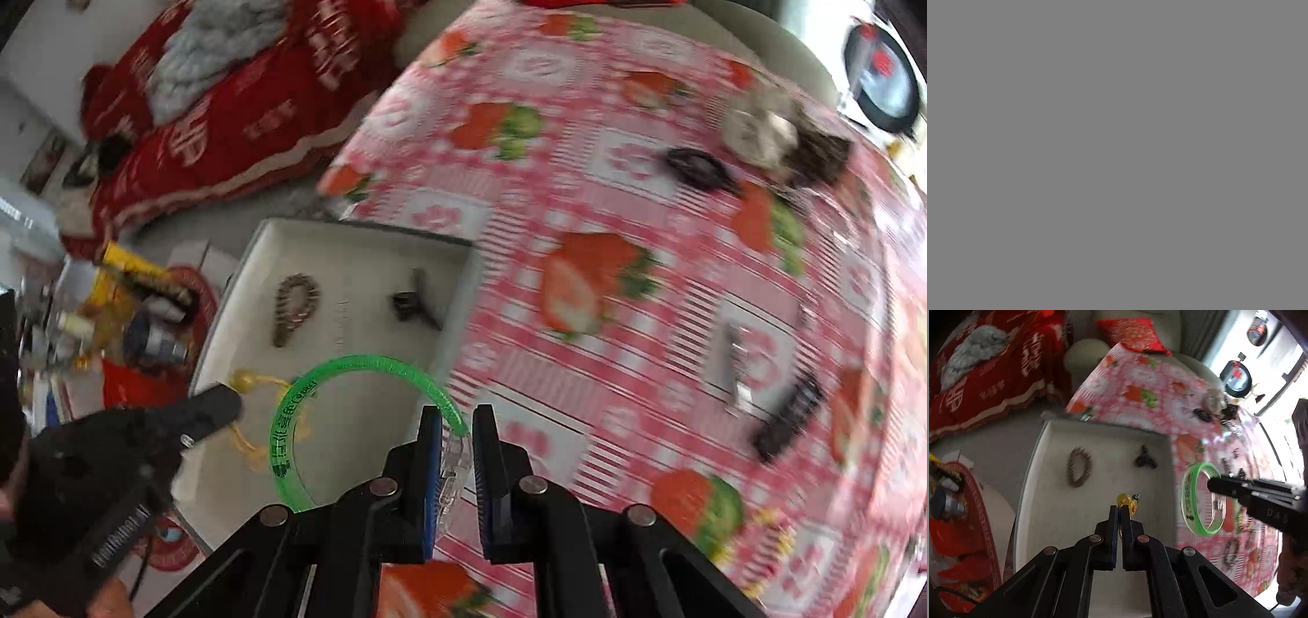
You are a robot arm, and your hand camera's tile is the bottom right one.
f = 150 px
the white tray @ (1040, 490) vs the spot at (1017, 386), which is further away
I'd go with the spot at (1017, 386).
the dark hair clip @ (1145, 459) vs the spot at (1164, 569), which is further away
I'd go with the dark hair clip @ (1145, 459).
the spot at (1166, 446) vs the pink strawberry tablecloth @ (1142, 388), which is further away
I'd go with the pink strawberry tablecloth @ (1142, 388).
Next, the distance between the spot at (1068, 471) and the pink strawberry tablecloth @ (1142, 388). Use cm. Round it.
Just about 29 centimeters.
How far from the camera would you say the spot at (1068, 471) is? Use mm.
I'd estimate 203 millimeters.
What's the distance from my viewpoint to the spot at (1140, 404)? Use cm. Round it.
The depth is 31 centimeters.
